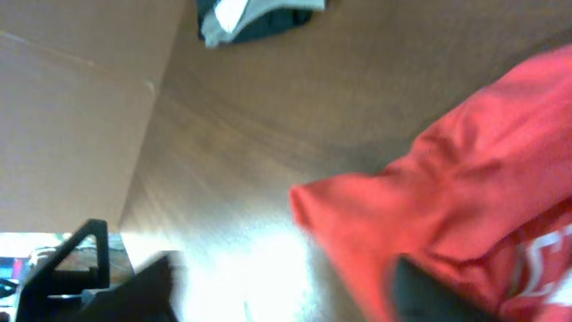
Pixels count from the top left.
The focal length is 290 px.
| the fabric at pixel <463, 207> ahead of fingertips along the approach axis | 9.4 centimeters |
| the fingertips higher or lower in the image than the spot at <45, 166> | lower |
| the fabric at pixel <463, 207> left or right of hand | right |
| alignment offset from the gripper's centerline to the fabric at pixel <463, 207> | right 12.2 centimeters; down 3.9 centimeters |
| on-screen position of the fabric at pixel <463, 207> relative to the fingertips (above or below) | above |
